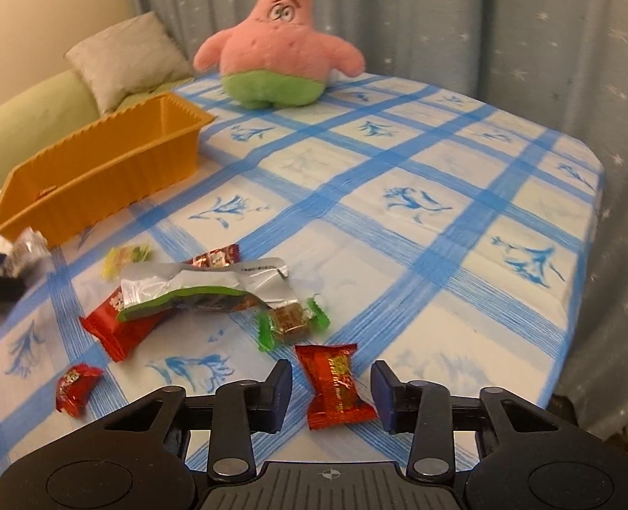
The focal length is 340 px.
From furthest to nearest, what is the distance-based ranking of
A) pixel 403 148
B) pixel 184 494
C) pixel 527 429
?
1. pixel 403 148
2. pixel 527 429
3. pixel 184 494

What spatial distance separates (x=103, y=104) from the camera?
39.92 inches

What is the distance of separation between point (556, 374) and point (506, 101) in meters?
0.581

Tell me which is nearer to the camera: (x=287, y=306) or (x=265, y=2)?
(x=287, y=306)

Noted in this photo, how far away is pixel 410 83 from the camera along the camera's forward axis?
58.0cm

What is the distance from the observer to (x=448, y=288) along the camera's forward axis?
0.214 meters

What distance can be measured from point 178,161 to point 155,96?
0.614ft

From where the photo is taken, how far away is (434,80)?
0.563 metres

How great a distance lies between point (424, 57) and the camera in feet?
1.802

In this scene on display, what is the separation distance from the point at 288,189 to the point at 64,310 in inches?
8.92

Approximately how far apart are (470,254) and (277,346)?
0.505 feet

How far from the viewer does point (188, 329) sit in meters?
0.206

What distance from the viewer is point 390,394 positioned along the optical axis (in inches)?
3.75

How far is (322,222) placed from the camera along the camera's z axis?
0.273 meters

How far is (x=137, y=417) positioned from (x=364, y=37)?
85.7 cm

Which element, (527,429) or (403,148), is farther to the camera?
(403,148)

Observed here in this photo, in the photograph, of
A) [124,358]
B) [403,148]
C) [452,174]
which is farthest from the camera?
[403,148]

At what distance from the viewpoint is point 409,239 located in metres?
0.252

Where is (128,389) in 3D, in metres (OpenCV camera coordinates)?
(-0.114, 0.079, 0.174)

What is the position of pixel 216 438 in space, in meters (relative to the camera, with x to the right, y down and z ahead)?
(-0.021, 0.039, 0.064)

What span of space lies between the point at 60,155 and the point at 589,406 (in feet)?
4.242

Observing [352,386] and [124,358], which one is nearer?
[352,386]

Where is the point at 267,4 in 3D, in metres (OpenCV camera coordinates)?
(-0.071, -0.370, 0.400)
